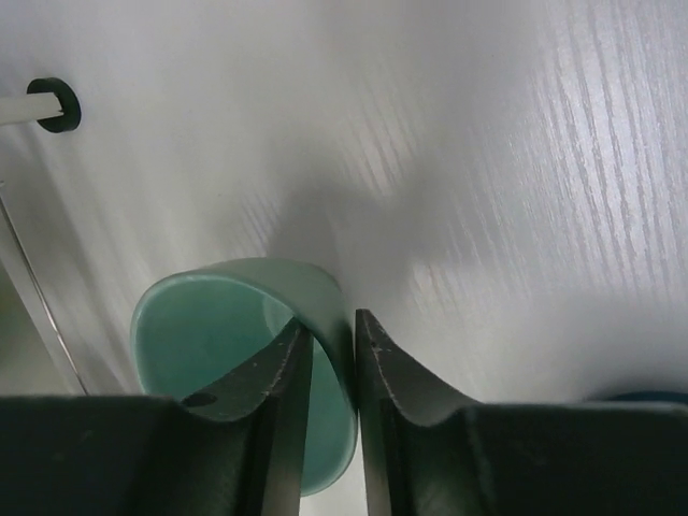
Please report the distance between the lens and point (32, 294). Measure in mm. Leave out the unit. 253
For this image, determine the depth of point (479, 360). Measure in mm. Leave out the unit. 179
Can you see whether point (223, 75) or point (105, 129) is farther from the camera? point (105, 129)
